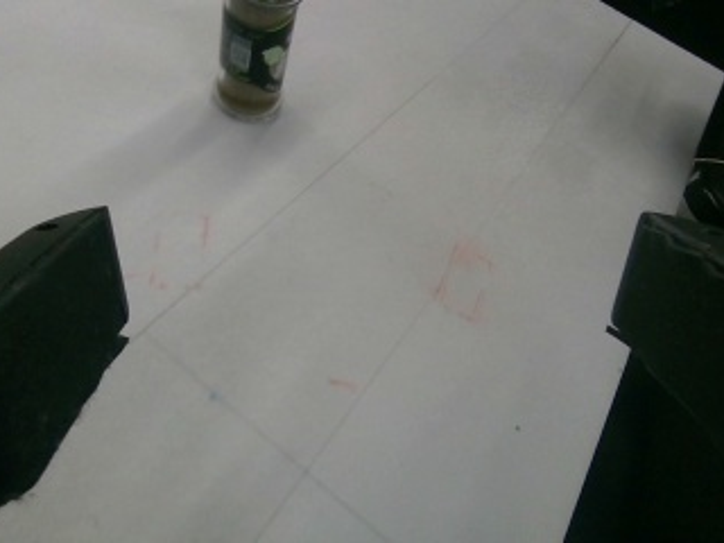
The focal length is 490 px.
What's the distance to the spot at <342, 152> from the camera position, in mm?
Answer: approx. 299 millimeters
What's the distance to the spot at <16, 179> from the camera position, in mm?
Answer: approx. 225 millimeters
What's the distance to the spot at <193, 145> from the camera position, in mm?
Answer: approx. 268 millimeters
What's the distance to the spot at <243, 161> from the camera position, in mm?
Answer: approx. 273 millimeters
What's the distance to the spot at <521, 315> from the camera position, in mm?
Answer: approx. 274 millimeters
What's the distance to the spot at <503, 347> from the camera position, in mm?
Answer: approx. 260 millimeters
